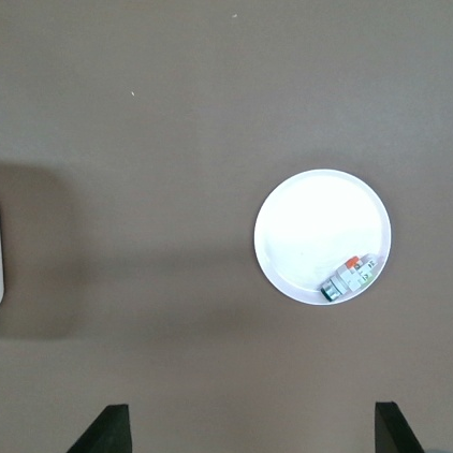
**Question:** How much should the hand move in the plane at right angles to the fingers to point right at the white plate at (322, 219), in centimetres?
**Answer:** right: 7.3 cm; up: 6.7 cm

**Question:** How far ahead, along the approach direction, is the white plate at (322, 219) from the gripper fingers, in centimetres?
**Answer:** approximately 41.9 cm

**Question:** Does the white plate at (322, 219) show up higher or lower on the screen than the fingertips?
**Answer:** higher

